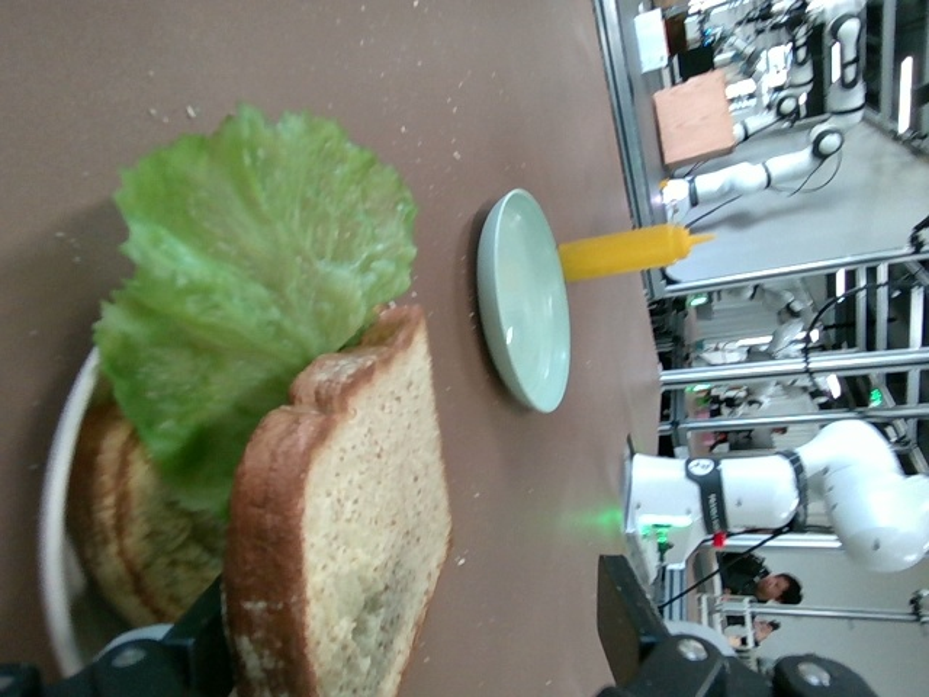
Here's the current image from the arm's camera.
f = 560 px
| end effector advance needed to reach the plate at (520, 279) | 38 centimeters |
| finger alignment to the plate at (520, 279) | right by 6 centimeters and up by 10 centimeters |
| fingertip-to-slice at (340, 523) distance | 5 centimeters |
